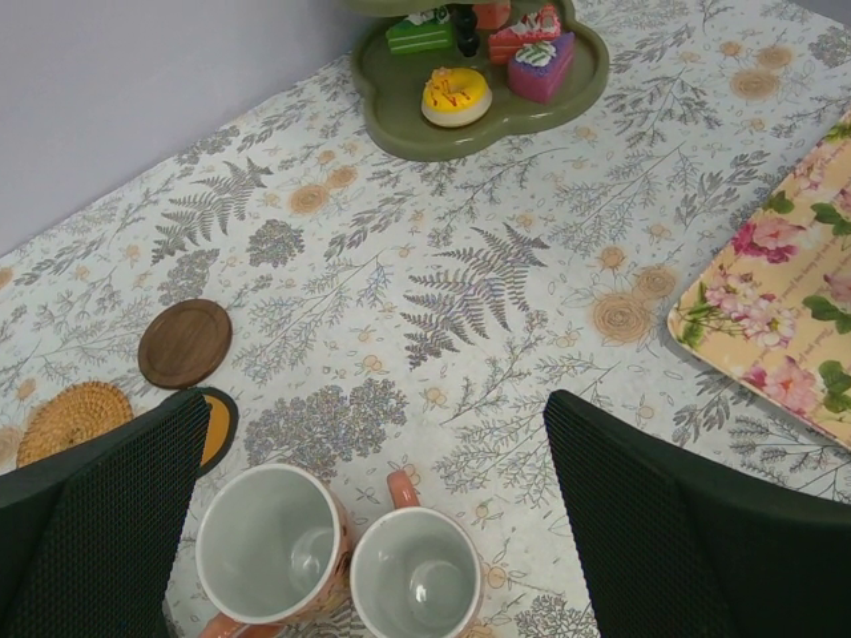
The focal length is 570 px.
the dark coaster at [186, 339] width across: 3.5 inches
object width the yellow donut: 2.6 inches
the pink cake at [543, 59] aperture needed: 2.0 inches
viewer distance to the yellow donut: 21.9 inches
